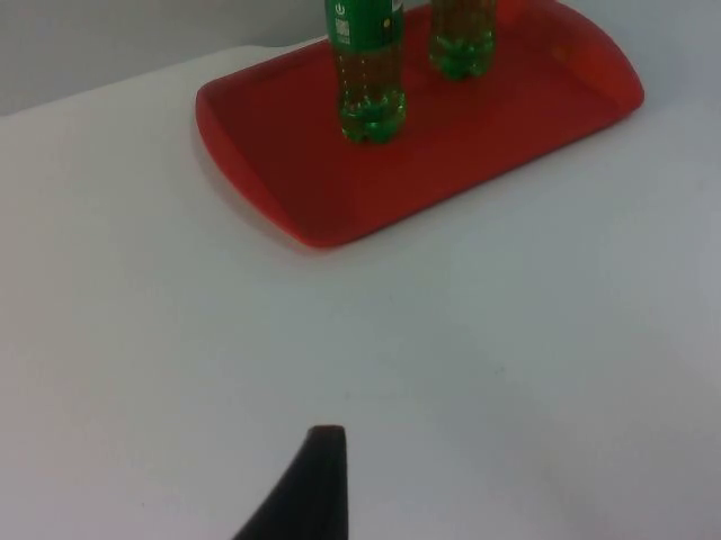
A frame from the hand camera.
Which is the more faraway one, the tray located at (293, 169) or the surface at (434, 396)? tray located at (293, 169)
How far is it from the surface at (105, 50) over to the surface at (53, 452) in cm? Digits only. 41.5
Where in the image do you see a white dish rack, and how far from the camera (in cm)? No white dish rack in this image
